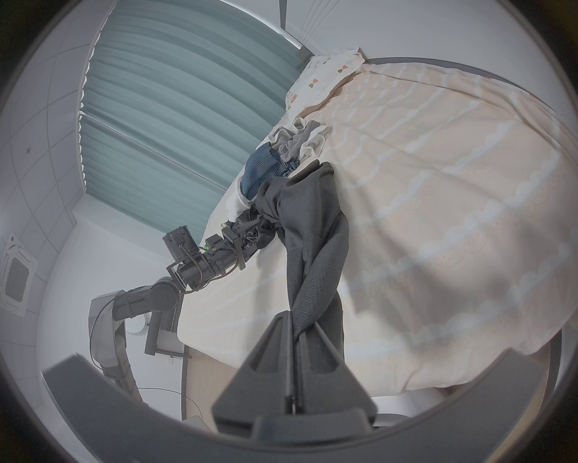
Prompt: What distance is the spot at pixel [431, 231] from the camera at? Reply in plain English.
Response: Approximately 129 millimeters.

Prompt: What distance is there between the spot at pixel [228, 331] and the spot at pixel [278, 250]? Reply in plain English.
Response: Just about 288 millimeters.

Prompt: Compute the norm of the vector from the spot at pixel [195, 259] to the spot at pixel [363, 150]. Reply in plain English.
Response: It comes to 380 millimeters.

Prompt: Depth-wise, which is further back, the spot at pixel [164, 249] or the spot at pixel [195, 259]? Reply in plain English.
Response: The spot at pixel [164, 249], I'd say.

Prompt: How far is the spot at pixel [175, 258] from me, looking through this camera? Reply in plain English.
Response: That's 257 millimeters.

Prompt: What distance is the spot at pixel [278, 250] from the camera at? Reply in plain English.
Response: Roughly 347 millimeters from the viewpoint.

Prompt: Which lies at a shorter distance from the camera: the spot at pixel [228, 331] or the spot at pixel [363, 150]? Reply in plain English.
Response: The spot at pixel [363, 150] sits closer.

